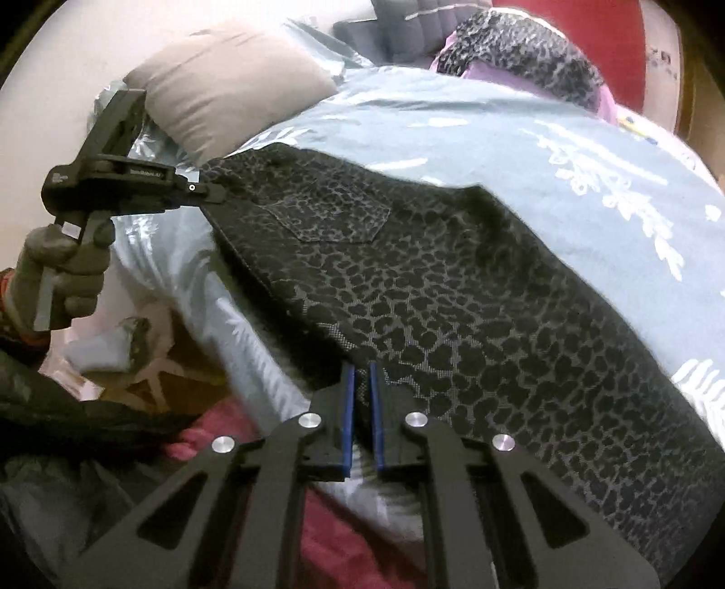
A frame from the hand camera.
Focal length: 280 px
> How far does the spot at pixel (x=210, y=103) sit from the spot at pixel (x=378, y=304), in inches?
About 23 inches apart.
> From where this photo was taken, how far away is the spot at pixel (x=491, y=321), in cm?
Looks like 16 centimetres.
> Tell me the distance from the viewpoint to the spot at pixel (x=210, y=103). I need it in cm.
Looks like 42 centimetres.
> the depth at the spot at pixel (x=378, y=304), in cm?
It's roughly 17 centimetres from the lens.
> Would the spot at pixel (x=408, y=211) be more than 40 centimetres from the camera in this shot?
no
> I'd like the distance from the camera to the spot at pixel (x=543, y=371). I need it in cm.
Maybe 13 centimetres.
